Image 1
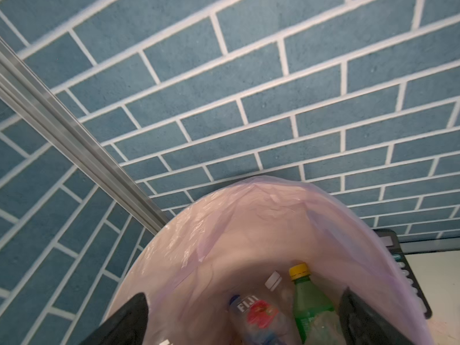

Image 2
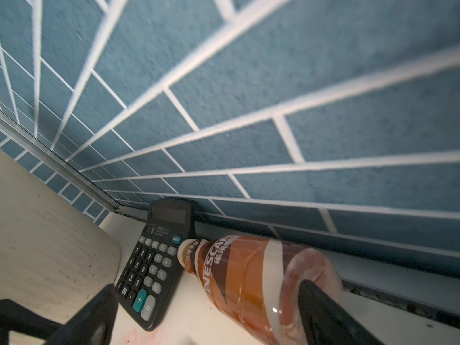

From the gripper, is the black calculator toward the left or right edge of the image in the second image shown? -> Left.
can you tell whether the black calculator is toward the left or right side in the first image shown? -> Right.
